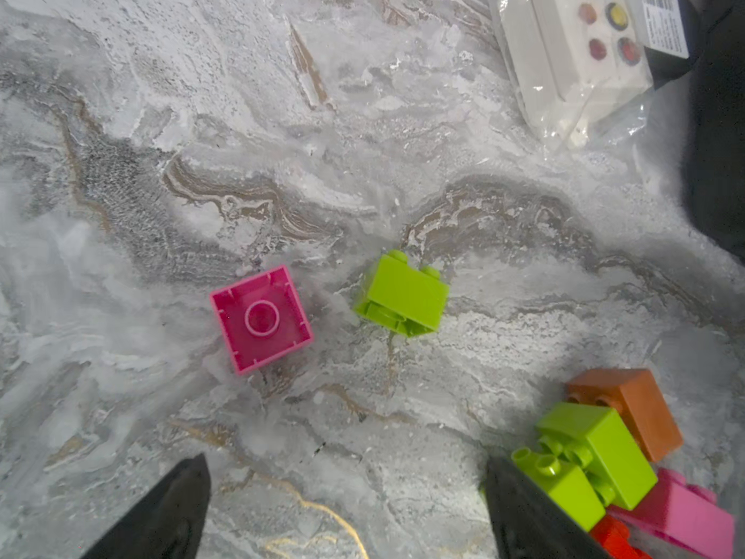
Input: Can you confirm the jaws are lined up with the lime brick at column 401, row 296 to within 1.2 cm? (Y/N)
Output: N.
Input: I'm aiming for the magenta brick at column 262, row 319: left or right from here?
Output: left
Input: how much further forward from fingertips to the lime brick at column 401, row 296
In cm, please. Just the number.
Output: 6.4
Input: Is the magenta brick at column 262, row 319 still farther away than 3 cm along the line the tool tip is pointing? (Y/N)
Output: Y.
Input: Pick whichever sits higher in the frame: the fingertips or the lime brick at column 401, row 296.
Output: The lime brick at column 401, row 296.
